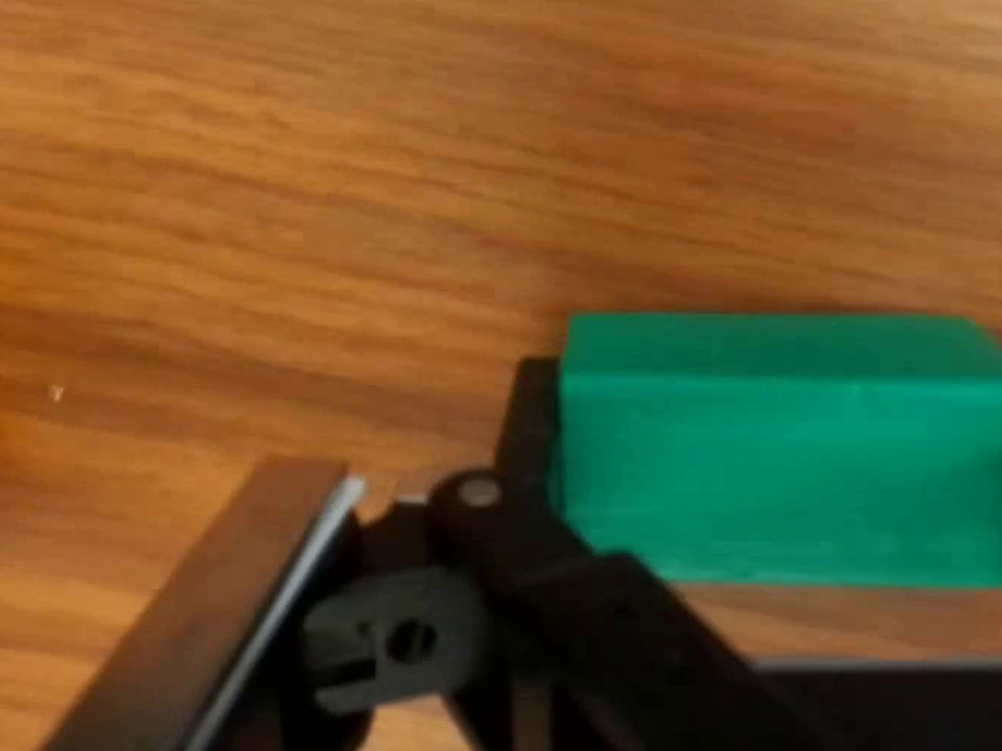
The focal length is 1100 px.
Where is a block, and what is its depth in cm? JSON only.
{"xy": [794, 475], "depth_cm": 15.3}
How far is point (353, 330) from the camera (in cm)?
18.8
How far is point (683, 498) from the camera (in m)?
0.15
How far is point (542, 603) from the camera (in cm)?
9.4
